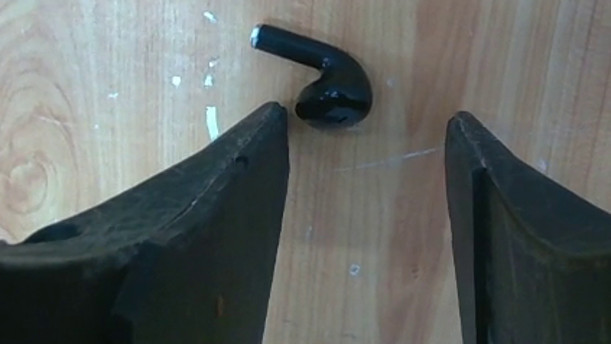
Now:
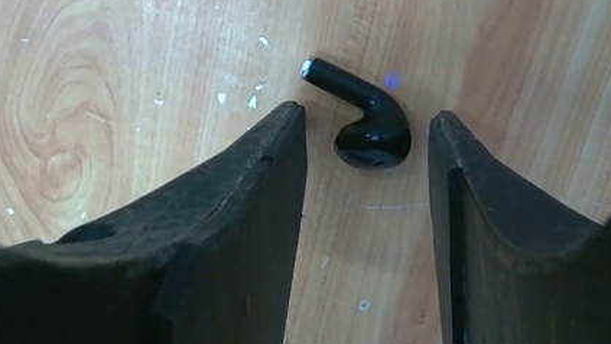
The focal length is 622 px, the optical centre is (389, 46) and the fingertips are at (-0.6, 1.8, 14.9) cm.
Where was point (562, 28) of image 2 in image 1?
out of view
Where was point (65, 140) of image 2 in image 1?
[24, 150]
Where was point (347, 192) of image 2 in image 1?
[318, 158]
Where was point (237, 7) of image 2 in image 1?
out of view
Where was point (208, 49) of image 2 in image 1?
[154, 33]
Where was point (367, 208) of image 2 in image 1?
[341, 171]
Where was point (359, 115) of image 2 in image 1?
[316, 76]
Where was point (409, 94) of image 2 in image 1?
[364, 48]
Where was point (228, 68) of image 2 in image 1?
[178, 50]
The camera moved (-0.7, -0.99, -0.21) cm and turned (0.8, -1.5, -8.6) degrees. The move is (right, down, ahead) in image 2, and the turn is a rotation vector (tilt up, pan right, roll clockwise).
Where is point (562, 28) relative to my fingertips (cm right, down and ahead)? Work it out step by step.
In image 1: out of view, so can't triangulate
Depth by eye ≈ 14.5 cm
Right of the camera = (x - centre x) * depth / focal length = (562 - 389) * 14.5 / 622 = 4.0 cm
Down from the camera = (y - centre y) * depth / focal length = (28 - 46) * 14.5 / 622 = -0.4 cm
Offset = (right, down, depth) - fingertips = (4.0, -0.4, 14.5) - (-0.6, 1.8, 14.9) = (4.6, -2.2, -0.4) cm
Would closing now pinch that exact spot? maybe
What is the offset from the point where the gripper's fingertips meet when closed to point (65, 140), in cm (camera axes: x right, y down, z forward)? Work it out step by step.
In image 1: (24, 150)
Lens distortion: small
Without the rotation = (24, 150) rotated by (-0.8, 1.5, 8.6) degrees = (33, 103)
Parallax in y = 103 - 140 = -37 px
Pixels from centre = 103 - 46 = 57 px
Depth = (focal length * move down - pixels from centre * move ahead) / parallax = (622 * (-0.99) - 57 * (-0.21)) / (-37) = (-615.78 - (-11.97)) / (-37) = -603.81 / (-37) = 16.3 cm
Right of the camera = (x - centre x) * depth / focal length = (65 - 389) * 16.3 / 622 = -8.5 cm
Down from the camera = (y - centre y) * depth / focal length = (140 - 46) * 16.3 / 622 = 2.5 cm
Offset = (right, down, depth) - fingertips = (-8.5, 2.5, 16.3) - (-0.6, 1.8, 14.9) = (-7.9, 0.7, 1.4) cm
Would closing now pinch that exact spot? no
